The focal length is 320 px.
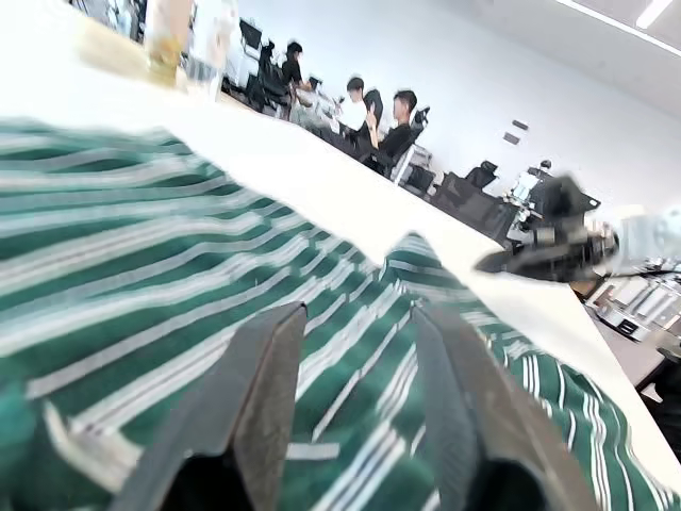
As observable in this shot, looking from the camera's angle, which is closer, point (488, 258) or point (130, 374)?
point (130, 374)

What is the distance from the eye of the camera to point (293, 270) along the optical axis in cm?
22.5

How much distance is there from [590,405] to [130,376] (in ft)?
0.951

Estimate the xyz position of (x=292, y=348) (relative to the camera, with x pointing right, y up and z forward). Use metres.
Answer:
(-0.015, -0.018, 0.084)

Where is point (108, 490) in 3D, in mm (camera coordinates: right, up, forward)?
(-69, -61, 92)

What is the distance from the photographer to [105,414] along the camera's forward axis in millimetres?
106

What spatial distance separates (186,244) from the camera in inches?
7.67

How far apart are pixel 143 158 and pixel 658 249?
50.4 centimetres

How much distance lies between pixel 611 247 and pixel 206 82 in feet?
2.314

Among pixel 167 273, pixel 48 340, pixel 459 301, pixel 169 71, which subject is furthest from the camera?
pixel 169 71

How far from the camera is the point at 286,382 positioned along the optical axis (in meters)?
0.078

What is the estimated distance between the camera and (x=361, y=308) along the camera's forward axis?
22.4 centimetres

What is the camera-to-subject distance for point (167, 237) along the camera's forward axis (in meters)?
0.191

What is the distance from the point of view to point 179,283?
0.165 metres

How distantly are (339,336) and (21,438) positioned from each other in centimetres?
13.2

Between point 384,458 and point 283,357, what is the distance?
8.5 centimetres

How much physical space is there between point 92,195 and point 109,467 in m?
0.164

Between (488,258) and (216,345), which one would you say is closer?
(216,345)

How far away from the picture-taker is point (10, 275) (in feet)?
0.418

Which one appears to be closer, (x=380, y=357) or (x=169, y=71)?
(x=380, y=357)

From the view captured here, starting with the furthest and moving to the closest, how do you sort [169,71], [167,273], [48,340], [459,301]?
[169,71] → [459,301] → [167,273] → [48,340]

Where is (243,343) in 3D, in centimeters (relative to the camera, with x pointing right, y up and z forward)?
(-2.4, -1.5, 7.2)

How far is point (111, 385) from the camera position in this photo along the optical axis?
0.373ft
